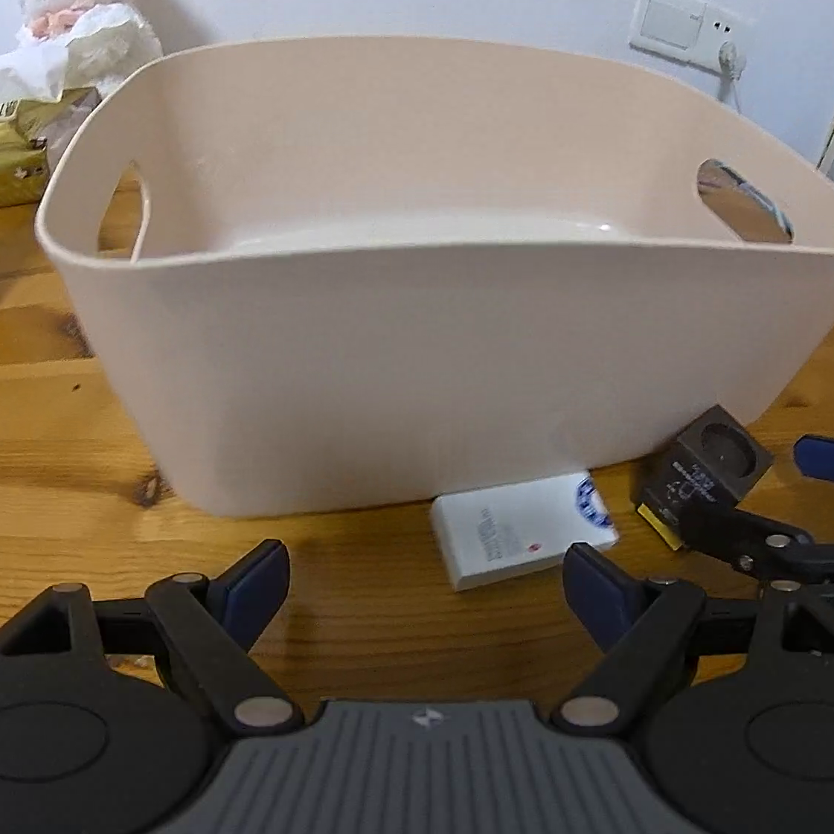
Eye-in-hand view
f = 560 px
How wide is the white box located at (495, 534) where the fingers would close on it?
Approx. 0.031 m

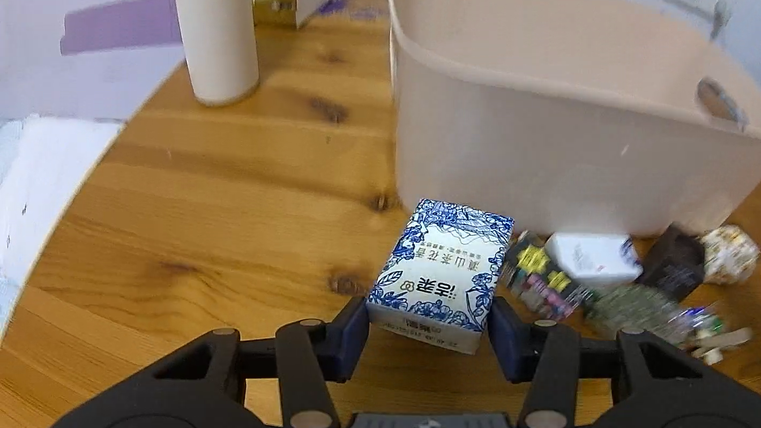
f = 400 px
How wide is the pale blue-white box located at (433, 291) where the fingers would close on it?
Approx. 0.042 m

